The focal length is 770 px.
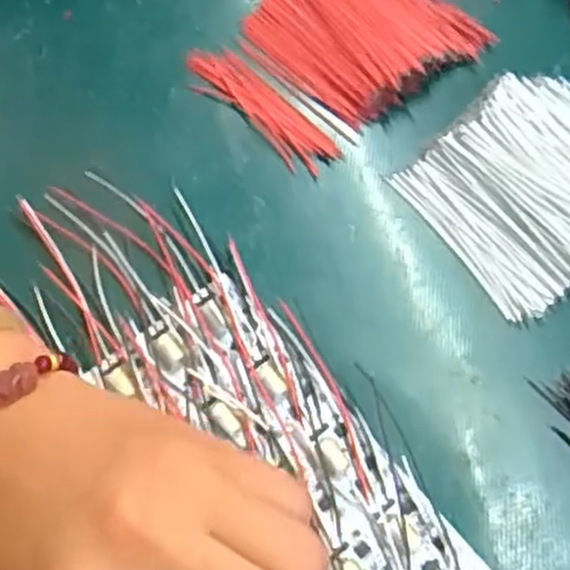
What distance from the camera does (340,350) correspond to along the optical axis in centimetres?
30.8

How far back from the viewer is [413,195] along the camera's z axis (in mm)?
342

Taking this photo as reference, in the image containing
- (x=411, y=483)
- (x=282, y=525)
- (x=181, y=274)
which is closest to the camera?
(x=282, y=525)

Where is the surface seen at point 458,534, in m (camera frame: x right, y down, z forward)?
(0.061, 0.087, 0.285)

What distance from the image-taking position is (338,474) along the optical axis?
0.288m

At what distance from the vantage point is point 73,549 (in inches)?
7.74

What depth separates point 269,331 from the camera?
313mm

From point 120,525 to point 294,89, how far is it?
9.23 inches

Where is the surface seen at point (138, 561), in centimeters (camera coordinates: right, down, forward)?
(-3.7, 6.8, 19.6)

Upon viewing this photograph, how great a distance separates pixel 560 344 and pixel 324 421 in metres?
0.101

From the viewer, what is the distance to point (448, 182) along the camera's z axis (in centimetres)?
34.1

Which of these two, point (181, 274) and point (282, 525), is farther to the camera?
point (181, 274)

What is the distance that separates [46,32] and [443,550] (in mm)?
302

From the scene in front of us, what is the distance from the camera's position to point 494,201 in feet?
1.090

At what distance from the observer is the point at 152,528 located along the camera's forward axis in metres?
0.200

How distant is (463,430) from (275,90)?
0.587 feet

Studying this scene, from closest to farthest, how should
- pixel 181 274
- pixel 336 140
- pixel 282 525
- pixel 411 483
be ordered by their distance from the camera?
pixel 282 525, pixel 411 483, pixel 181 274, pixel 336 140

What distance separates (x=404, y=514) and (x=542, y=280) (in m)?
0.112

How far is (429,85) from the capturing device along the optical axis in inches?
14.81

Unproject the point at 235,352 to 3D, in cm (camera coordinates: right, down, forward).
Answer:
(-2.0, 2.6, 31.1)

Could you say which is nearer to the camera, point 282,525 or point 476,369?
point 282,525

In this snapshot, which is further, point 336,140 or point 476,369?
point 336,140

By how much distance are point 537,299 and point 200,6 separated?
0.736 feet
